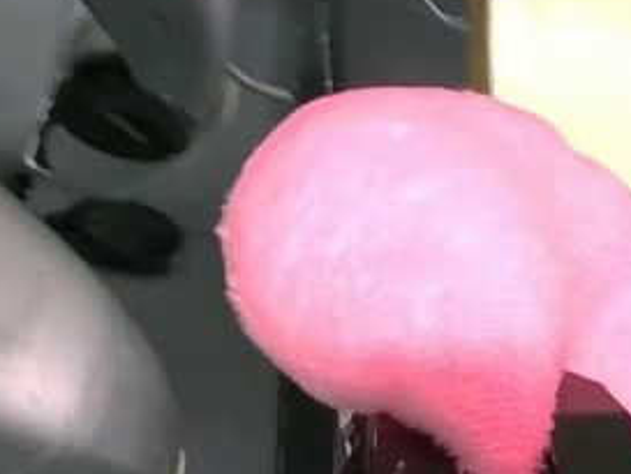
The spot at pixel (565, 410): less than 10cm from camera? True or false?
True
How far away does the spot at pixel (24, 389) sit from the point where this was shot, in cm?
About 33.9cm from the camera.
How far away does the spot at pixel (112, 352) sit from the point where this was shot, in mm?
Its depth is about 384mm.
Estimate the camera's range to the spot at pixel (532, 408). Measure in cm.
The camera is 7.1cm from the spot at pixel (532, 408).
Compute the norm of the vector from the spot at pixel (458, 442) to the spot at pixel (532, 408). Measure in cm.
Looks like 0.7cm.
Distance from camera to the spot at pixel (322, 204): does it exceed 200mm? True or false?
False
